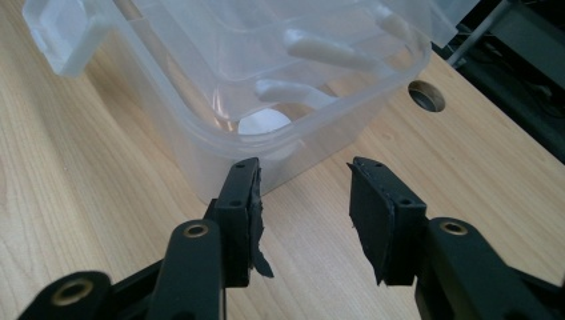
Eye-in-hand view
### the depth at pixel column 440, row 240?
Roughly 2.5 inches.

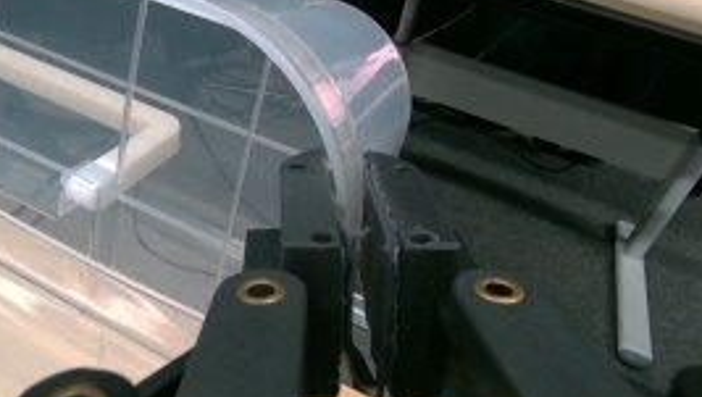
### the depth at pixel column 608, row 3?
Roughly 35.0 inches.

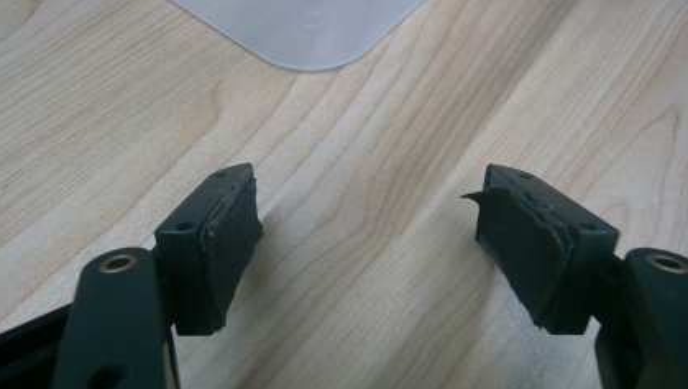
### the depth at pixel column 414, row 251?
Roughly 4.1 inches.

